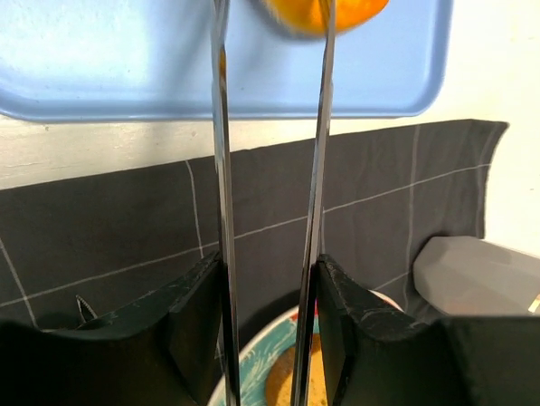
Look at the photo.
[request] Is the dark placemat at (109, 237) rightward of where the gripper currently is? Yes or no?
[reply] No
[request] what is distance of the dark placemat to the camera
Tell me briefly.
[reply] The dark placemat sits 201 mm from the camera.
